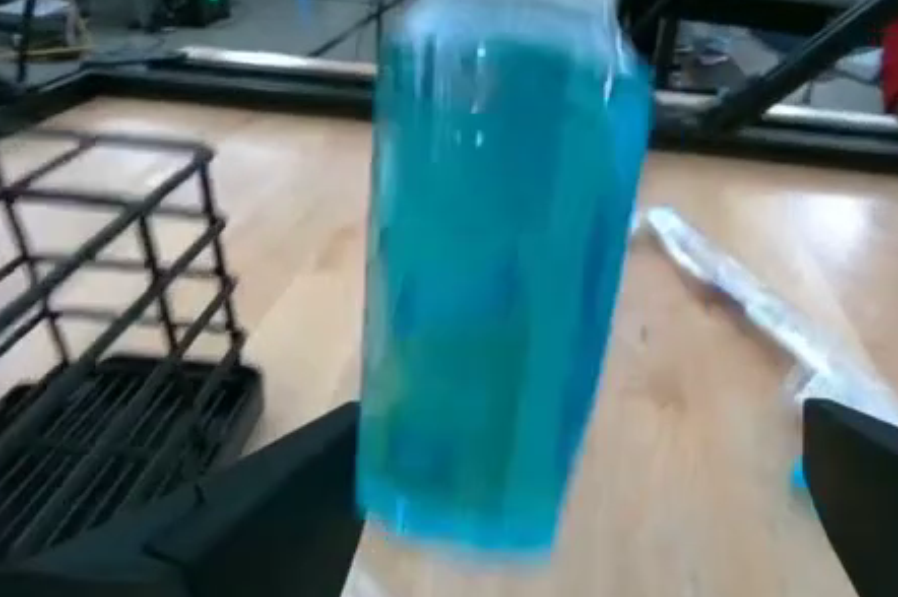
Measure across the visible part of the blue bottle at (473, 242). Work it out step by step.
True size ≈ 3.2 cm
Endpoints: (370, 238), (626, 250)
Size in pixels = √((626 - 370)² + (250 - 238)²) = 256 px
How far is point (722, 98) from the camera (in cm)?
52.2
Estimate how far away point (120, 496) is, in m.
0.189
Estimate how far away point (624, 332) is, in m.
0.310
